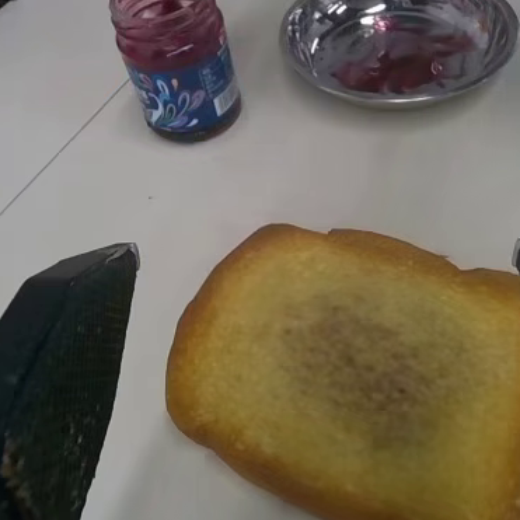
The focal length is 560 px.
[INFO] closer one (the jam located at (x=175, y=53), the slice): The slice.
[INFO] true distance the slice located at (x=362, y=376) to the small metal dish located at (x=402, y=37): 23.7 centimeters.
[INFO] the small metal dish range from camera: 35.6 centimeters.
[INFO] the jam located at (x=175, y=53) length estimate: 7.7 centimeters.
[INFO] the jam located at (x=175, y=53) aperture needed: 5.3 centimeters.
